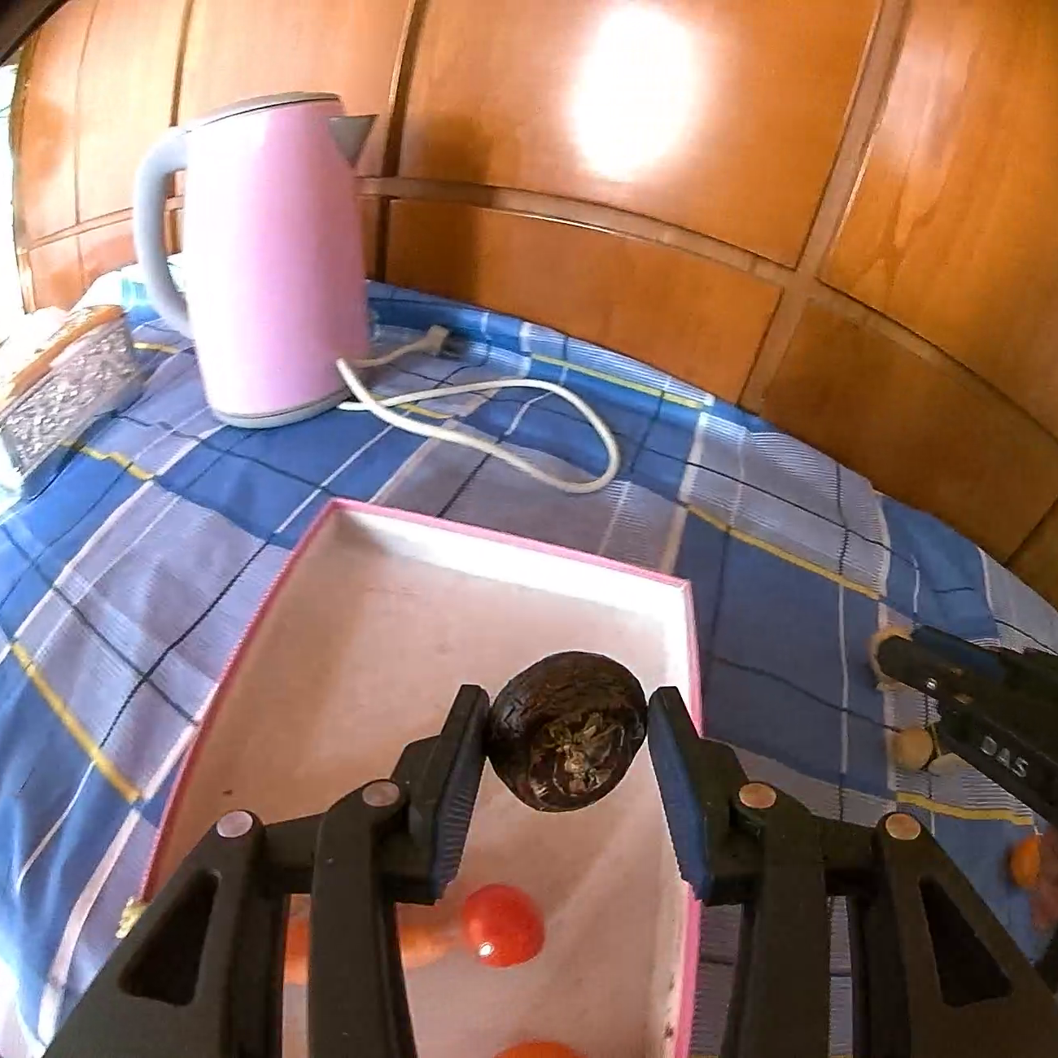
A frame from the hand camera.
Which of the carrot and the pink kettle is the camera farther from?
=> pink kettle
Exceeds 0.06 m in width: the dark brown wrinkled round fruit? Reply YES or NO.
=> NO
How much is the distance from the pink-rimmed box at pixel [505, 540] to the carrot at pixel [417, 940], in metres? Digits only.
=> 0.18
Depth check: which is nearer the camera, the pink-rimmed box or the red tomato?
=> red tomato
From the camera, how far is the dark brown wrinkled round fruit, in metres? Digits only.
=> 0.11
